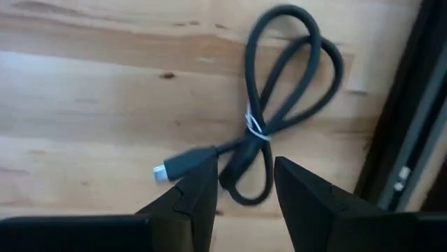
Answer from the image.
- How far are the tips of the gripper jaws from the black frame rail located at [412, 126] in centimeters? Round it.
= 9
